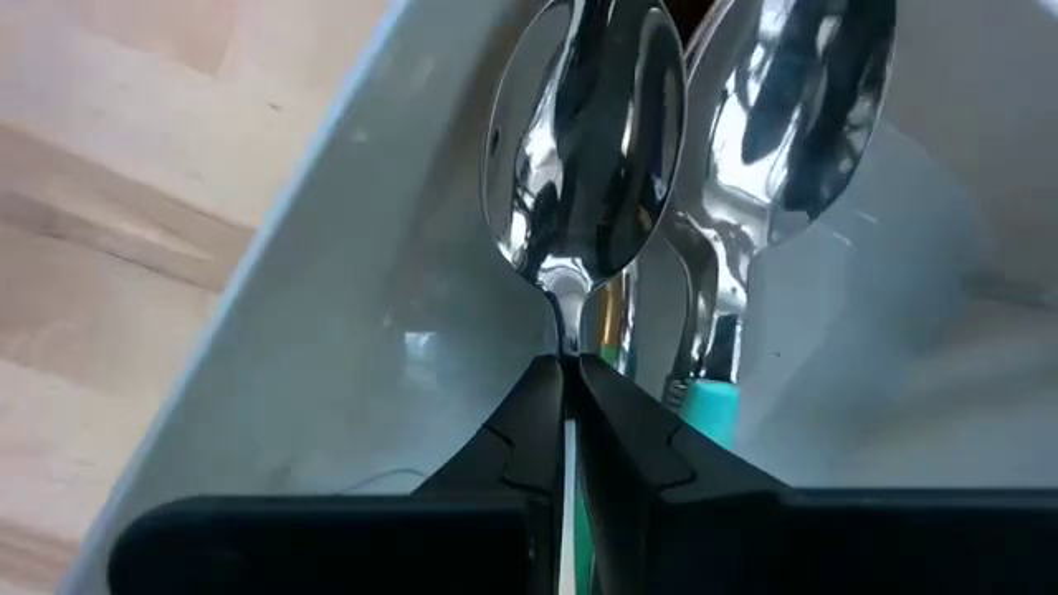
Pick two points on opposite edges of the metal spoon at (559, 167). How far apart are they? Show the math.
Actual size ≈ 3.7 cm
Edge pixels: (486, 153), (667, 189)
Size in pixels = √((667 - 486)² + (189 - 153)²) = 185 px
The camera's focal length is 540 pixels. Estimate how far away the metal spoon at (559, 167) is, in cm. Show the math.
Depth = focal length · actual size / size in pixels = 540 · 3.7 / 185 = 10.8 cm
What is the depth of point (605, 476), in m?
0.078
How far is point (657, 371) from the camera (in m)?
0.125
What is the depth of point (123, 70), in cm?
13.3
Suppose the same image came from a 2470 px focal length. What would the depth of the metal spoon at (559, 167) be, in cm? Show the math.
Depth = focal length · actual size / size in pixels = 2470 · 3.7 / 185 = 49.4 cm
